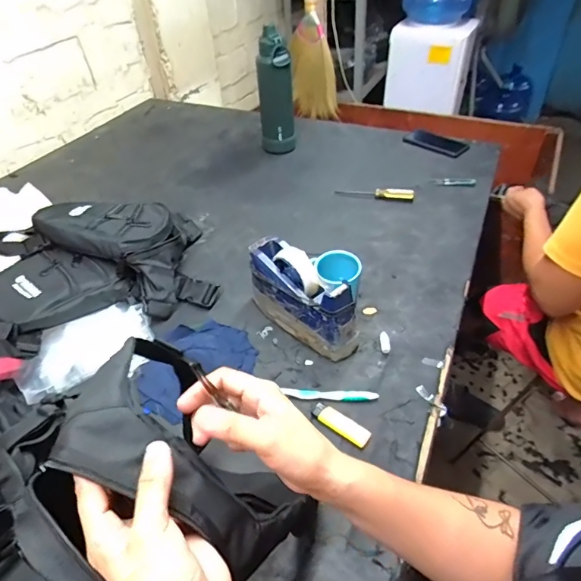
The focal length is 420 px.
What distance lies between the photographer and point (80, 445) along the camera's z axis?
0.933 feet

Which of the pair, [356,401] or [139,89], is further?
[139,89]

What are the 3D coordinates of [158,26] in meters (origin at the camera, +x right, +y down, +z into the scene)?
(-0.443, -0.884, 1.413)

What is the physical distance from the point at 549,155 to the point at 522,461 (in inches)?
42.21

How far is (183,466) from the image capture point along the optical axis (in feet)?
1.00

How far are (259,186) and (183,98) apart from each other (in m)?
0.82

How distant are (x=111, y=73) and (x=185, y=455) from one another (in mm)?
1465

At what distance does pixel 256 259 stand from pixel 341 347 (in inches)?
7.52

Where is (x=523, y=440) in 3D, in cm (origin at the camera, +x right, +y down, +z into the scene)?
(76.6, 49.2, 138.8)

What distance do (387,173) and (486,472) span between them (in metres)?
0.98

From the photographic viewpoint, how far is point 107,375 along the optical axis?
0.32 m

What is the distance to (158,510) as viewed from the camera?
0.25 meters

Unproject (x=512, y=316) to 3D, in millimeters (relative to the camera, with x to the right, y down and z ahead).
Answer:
(491, 58, 935)

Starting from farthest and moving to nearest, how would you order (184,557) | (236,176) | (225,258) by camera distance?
(236,176) → (225,258) → (184,557)

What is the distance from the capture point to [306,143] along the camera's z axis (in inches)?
45.37

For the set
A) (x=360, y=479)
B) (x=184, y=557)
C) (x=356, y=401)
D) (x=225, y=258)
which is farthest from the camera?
(x=225, y=258)

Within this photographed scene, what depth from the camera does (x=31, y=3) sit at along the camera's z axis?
3.694 ft

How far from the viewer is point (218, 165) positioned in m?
1.11

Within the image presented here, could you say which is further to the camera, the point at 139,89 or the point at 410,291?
the point at 139,89

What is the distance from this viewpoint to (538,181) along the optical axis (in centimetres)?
154.0

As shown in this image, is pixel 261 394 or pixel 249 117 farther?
pixel 249 117

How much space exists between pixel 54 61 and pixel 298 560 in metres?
1.41

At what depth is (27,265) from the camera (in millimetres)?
717
